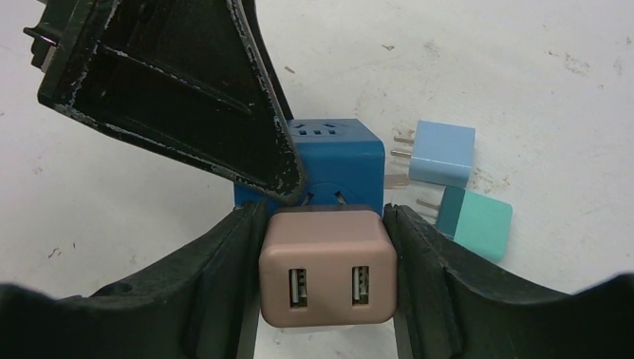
i need the depth for the surface at column 478, row 299
Answer in cm.
about 6.1 centimetres
i need the depth for the surface at column 420, row 9
Answer in cm.
about 38.5 centimetres
i need the depth for the surface at column 402, row 157
Answer in cm.
about 31.3 centimetres
i need the depth for the surface at column 456, row 345
Answer in cm.
about 6.7 centimetres
i need the depth for the surface at column 310, row 220
Answer in cm.
about 13.5 centimetres
i need the depth for the surface at column 305, row 53
Answer in cm.
about 37.9 centimetres
